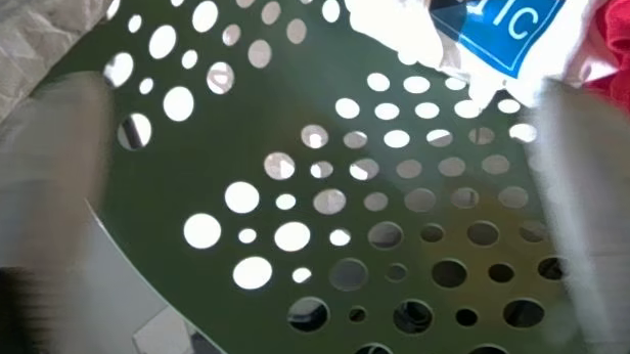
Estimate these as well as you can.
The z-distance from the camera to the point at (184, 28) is 337 mm.
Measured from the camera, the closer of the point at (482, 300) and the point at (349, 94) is the point at (482, 300).
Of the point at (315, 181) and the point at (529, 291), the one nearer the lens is the point at (529, 291).
